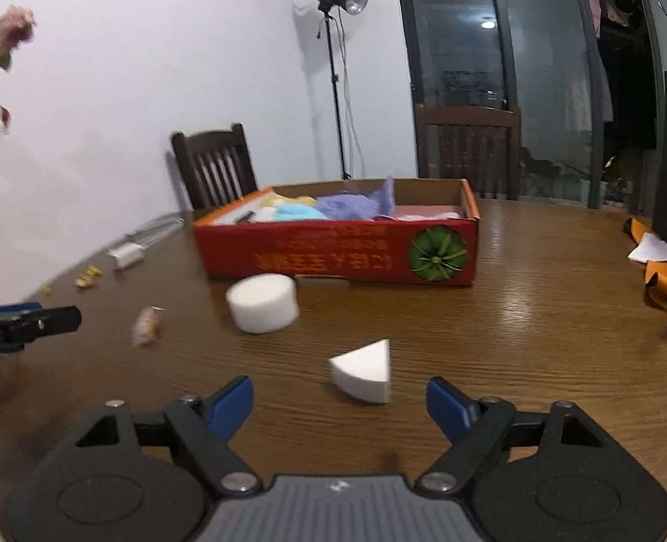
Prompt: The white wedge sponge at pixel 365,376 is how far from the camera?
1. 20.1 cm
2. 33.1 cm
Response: 1

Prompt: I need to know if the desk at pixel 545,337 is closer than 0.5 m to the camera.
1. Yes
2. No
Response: 1

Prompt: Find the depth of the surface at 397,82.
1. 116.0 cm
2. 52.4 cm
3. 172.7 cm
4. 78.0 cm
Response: 3

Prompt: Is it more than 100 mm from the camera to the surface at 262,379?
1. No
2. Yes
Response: 2

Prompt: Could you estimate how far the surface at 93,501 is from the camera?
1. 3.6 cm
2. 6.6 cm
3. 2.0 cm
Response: 1

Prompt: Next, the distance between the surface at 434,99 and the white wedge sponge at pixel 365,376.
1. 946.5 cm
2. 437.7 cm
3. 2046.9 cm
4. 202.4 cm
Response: 4

